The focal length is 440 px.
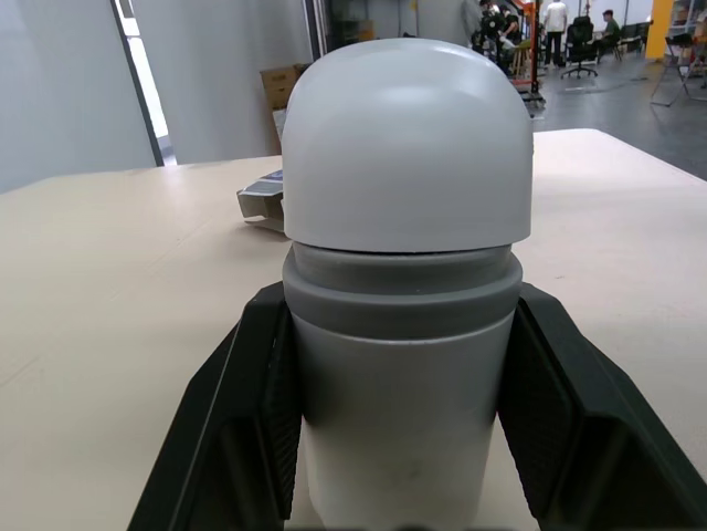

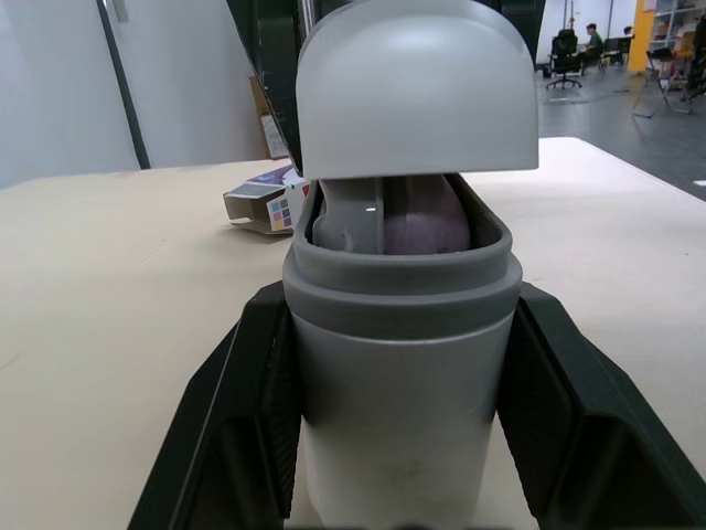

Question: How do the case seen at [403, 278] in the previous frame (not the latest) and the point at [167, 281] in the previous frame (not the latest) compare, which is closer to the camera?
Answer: The case seen at [403, 278] in the previous frame (not the latest).

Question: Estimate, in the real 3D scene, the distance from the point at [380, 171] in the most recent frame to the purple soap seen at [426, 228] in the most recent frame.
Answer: About 0.013 m.

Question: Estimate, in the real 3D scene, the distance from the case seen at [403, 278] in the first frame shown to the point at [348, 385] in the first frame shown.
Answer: About 0.021 m.

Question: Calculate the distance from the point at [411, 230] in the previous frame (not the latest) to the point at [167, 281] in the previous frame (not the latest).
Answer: About 0.268 m.

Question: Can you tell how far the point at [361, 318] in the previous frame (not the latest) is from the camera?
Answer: About 0.065 m.

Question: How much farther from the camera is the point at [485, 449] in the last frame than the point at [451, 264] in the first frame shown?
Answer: 0.023 m.

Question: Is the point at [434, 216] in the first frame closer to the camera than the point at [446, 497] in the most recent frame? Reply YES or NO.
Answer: YES.

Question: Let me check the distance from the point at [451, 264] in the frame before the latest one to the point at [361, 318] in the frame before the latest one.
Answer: About 0.015 m.

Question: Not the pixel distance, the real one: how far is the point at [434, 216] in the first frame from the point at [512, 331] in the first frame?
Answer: About 0.029 m.

